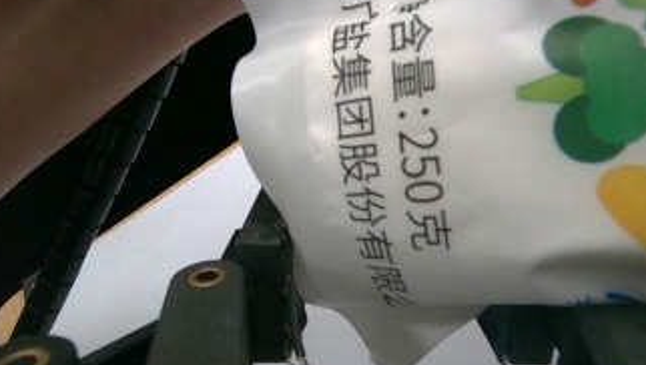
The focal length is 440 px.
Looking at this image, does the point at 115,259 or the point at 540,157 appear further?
the point at 115,259

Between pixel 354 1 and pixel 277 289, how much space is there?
0.05 meters

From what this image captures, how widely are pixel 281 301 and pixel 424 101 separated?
0.141ft

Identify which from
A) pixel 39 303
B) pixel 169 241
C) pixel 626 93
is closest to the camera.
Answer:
pixel 626 93

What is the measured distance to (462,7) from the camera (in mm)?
59

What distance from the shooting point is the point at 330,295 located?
7.8 cm

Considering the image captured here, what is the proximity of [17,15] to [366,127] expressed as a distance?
0.09m

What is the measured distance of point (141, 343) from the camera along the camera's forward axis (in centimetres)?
7.1

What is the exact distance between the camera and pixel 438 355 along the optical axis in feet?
0.61

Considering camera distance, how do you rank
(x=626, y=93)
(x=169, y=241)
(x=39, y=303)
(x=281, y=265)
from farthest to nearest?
(x=169, y=241), (x=39, y=303), (x=281, y=265), (x=626, y=93)

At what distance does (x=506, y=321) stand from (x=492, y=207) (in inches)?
1.07

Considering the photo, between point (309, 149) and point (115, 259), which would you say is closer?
point (309, 149)

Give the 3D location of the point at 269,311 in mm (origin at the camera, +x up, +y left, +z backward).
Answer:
(-23, 9, -79)

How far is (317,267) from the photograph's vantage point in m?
0.07

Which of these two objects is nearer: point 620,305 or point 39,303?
point 620,305

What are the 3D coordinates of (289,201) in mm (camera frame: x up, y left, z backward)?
(-3, 5, -72)

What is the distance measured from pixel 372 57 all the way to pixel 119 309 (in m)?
0.29

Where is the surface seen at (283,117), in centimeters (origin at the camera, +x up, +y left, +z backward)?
(1.0, 0.6, -7.0)

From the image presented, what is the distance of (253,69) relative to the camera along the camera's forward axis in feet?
0.24

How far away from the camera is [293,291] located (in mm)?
80

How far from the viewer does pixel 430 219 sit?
2.48 inches

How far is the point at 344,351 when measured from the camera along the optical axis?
206 millimetres

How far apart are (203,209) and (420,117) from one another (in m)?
0.32
